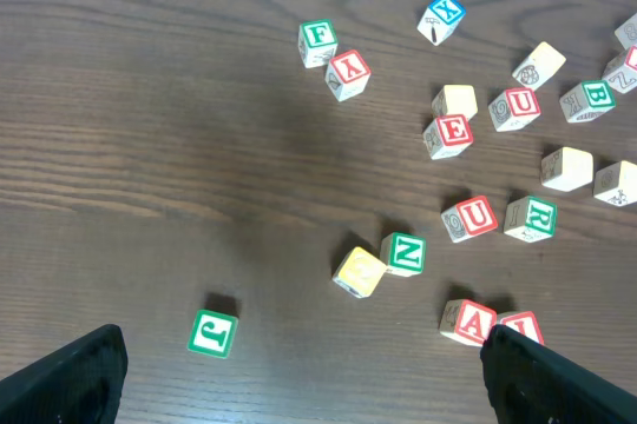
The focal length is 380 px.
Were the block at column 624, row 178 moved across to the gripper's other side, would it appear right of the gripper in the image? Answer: no
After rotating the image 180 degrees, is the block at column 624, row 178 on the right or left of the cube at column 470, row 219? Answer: left
